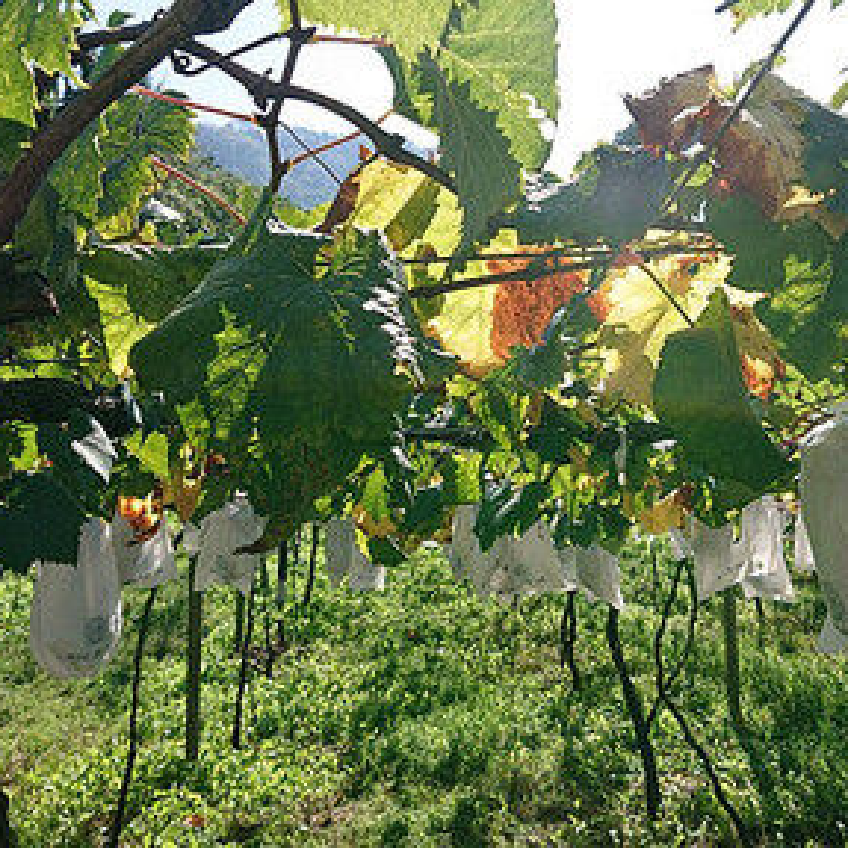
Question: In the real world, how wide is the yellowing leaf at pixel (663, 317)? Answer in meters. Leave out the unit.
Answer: 0.160

